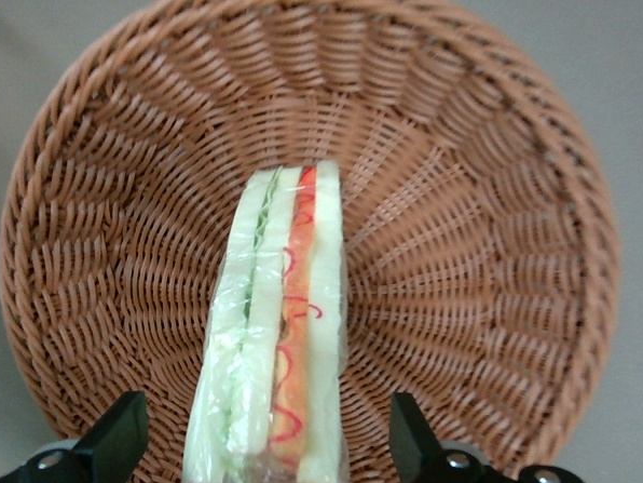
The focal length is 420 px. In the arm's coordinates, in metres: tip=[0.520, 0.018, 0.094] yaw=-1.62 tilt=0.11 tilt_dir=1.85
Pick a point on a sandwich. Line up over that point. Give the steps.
Sandwich: pixel (279, 336)
Going straight down, the gripper lands at: (271, 399)
Offset right in the image ~ 0.005 m
Offset up in the image ~ 0.027 m
Image right, in the arm's axes = (cos(yaw), sin(yaw)) = (cos(-1.62), sin(-1.62)) = (-0.049, -0.999)
Image up, in the arm's axes = (-sin(yaw), cos(yaw)) = (0.999, -0.049)
Move = offset right * image right + offset up * image up = 0.005 * (-0.049, -0.999) + 0.027 * (0.999, -0.049) = (0.027, -0.006) m
New position = tip + move = (0.520, 0.018) + (0.027, -0.006) = (0.547, 0.012) m
Length of the move = sqrt(0.027**2 + (-0.006)**2) = 0.028 m
Lined up already (within 0.02 m)? 0.028 >= 0.02, so no
